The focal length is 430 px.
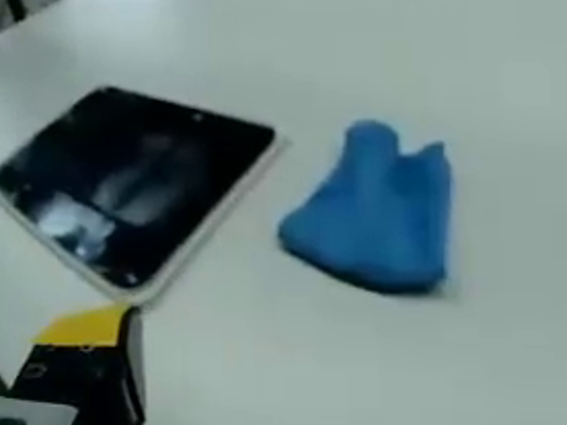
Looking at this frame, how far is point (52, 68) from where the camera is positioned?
0.485m

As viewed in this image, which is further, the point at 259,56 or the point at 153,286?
the point at 259,56

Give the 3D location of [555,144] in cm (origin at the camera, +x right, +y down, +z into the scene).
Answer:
(18.6, -4.1, 25.3)

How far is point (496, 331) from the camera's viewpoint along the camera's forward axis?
17.8cm

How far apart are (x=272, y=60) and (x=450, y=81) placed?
6.75 inches

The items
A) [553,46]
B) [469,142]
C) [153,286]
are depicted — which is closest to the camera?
[153,286]

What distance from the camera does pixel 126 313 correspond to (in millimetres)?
111

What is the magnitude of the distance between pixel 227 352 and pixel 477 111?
242 millimetres

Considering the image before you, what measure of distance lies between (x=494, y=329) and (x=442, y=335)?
0.95 inches

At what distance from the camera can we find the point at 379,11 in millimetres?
460

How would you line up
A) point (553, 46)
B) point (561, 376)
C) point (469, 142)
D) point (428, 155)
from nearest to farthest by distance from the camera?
point (561, 376), point (428, 155), point (469, 142), point (553, 46)

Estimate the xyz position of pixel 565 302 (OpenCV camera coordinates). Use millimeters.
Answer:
(133, 51, 177)

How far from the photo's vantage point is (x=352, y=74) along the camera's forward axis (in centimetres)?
35.7

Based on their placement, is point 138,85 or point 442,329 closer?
point 442,329

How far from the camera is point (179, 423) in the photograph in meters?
0.175

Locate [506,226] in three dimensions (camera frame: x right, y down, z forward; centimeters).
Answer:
(12.2, 1.2, 21.8)

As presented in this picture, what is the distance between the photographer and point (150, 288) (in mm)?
224

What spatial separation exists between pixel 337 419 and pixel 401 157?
16.1cm

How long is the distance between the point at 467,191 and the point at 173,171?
0.191m

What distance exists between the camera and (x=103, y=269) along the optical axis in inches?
9.35

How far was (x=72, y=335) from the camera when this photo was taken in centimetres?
9.7

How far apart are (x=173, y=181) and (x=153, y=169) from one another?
0.023 meters
